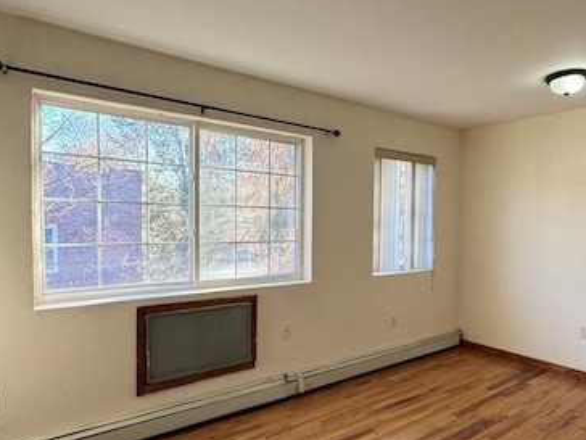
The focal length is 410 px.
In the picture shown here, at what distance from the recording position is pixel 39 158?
2495mm

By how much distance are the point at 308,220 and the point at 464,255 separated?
2102 mm

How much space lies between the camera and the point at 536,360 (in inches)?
142

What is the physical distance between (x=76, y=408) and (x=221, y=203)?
1478mm

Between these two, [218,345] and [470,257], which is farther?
[470,257]

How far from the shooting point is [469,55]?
96.7 inches

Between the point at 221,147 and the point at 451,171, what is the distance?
2564mm

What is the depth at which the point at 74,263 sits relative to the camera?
8.47 feet

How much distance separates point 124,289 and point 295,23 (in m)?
1.85

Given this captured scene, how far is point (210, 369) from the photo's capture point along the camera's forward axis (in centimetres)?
286

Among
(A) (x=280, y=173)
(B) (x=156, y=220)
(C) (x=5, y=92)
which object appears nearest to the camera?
(C) (x=5, y=92)

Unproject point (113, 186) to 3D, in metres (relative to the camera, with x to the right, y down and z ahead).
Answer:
(-1.03, -0.19, 2.69)

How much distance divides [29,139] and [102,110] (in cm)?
43

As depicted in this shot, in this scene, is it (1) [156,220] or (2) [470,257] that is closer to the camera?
(1) [156,220]

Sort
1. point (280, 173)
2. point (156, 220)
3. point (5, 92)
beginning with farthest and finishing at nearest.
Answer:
1. point (280, 173)
2. point (156, 220)
3. point (5, 92)

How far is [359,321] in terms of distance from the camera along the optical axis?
3607 mm

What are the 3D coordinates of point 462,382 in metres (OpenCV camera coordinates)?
(1.47, 1.40, 3.29)

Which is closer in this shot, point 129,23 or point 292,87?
point 129,23

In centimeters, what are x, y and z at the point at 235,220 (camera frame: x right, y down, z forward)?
(-38, 1, 310)

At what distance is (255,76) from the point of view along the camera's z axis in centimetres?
310

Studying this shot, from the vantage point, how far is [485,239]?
13.6ft

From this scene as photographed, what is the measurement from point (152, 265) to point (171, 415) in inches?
37.5

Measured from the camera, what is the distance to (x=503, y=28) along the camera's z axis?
2.07m
